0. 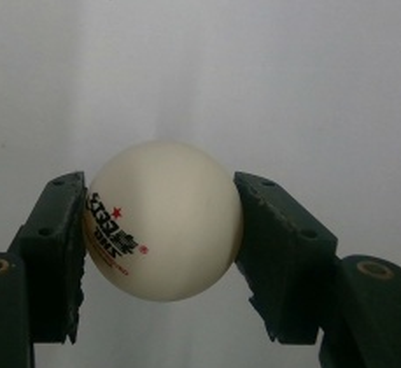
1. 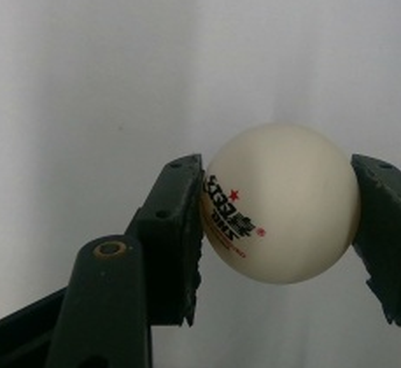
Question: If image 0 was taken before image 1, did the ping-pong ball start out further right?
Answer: no

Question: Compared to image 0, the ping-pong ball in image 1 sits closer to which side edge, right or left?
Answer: right

